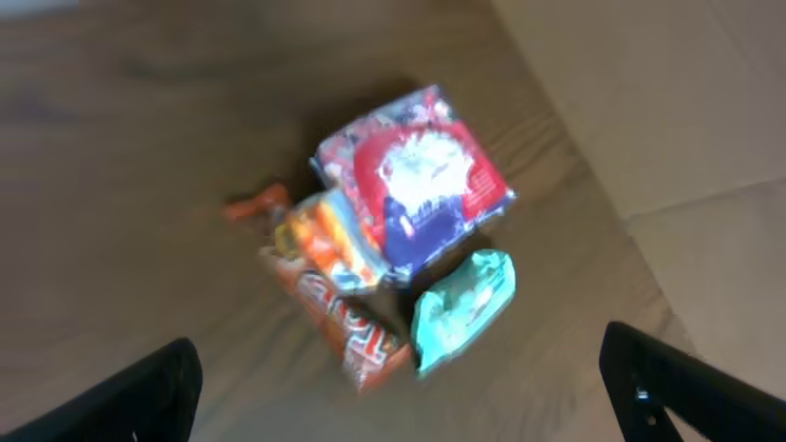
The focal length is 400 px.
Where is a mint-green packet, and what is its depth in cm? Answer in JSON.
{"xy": [459, 306], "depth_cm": 32.8}
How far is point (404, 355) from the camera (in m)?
0.333
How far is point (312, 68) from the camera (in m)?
0.375
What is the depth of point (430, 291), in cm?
33.5
